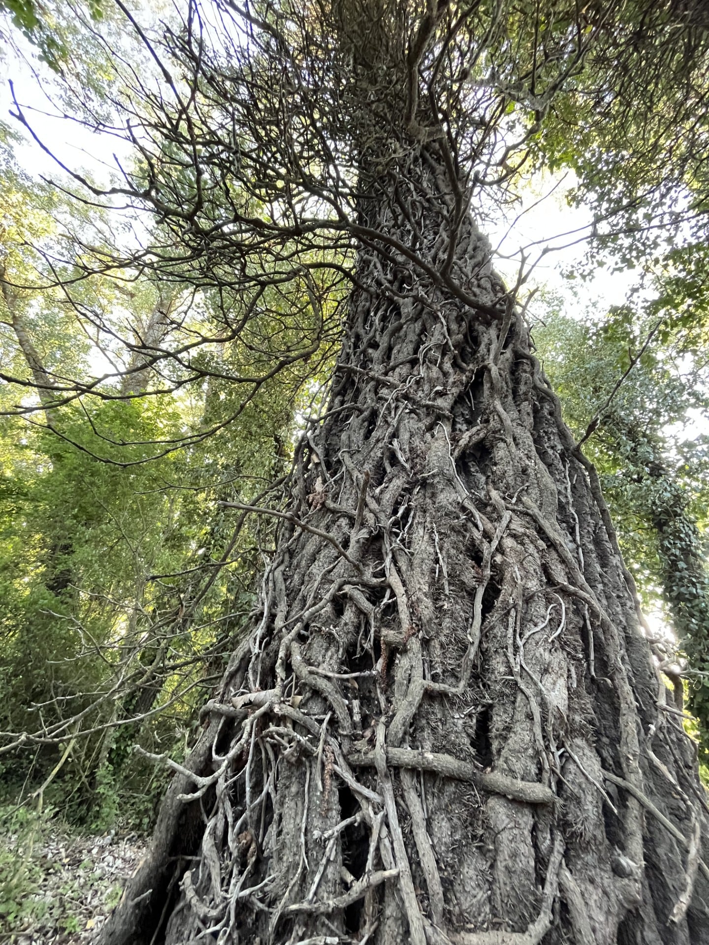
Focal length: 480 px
depth to the aerial root at (461, 773)	103.2 cm
the point at (467, 696) camera distance	115.1 cm
estimated depth of the point at (584, 773)	101.4 cm
the point at (566, 806) depth	98.9 cm
the point at (497, 807) depth from viewpoint	100.6 cm
estimated 3D distance, the aerial root at (461, 773) to the point at (497, 807)	9.0 cm
